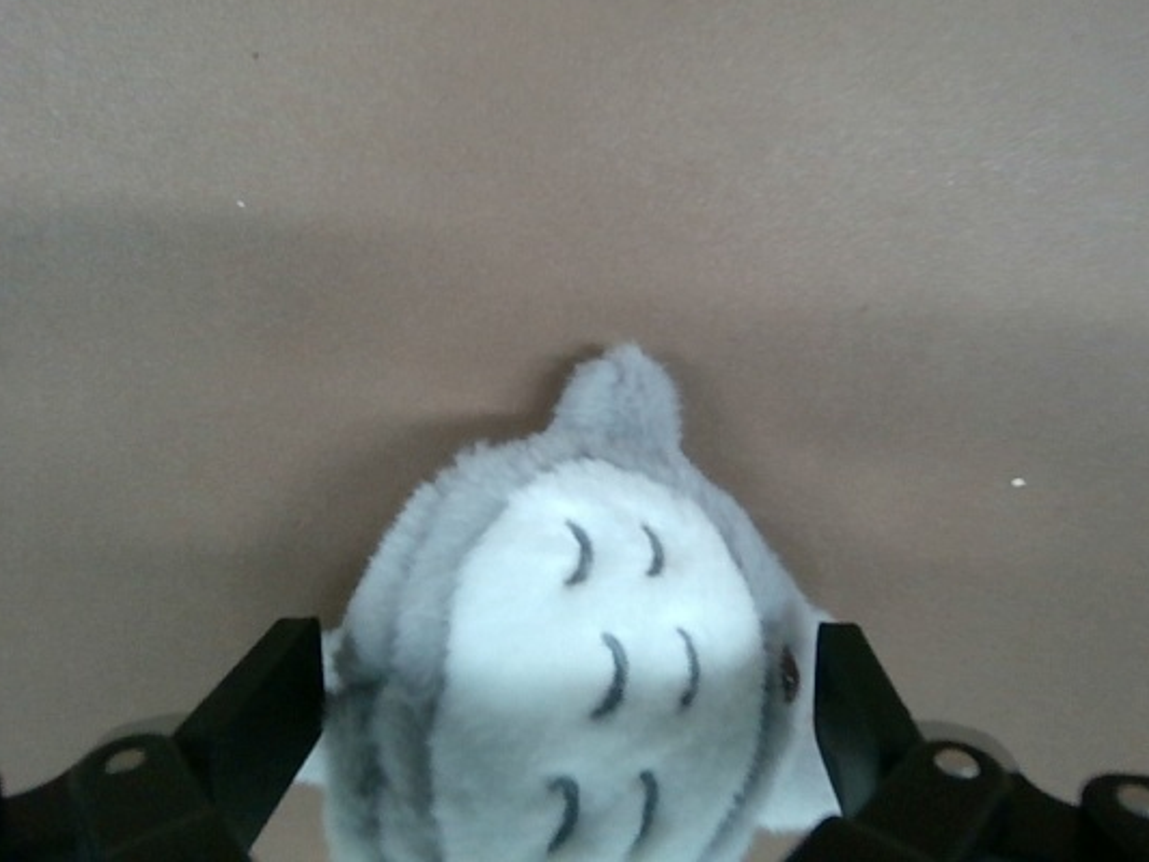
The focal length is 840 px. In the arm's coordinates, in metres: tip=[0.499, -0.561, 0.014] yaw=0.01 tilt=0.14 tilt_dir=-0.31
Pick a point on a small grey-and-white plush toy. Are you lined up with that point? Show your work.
Small grey-and-white plush toy: pixel (574, 645)
Spot straight below the gripper: (568, 669)
Error right in the picture: about -0.001 m
Error up in the picture: about 0.021 m
Picture right, in the arm's axes = (cos(yaw), sin(yaw)) = (cos(0.01), sin(0.01)) = (1.000, 0.010)
Picture up, in the arm's axes = (-sin(yaw), cos(yaw)) = (-0.010, 1.000)
Move = error right * picture right + error up * picture up = -0.001 * (1.000, 0.010) + 0.021 * (-0.010, 1.000) = (-0.001, 0.021) m
Target = tip + move = (0.499, -0.561) + (-0.001, 0.021) = (0.498, -0.540) m
Distance to move = sqrt((-0.001)^2 + 0.021^2) = 0.021 m
Lined up (within 0.02 m)? 0.021 >= 0.02, so no
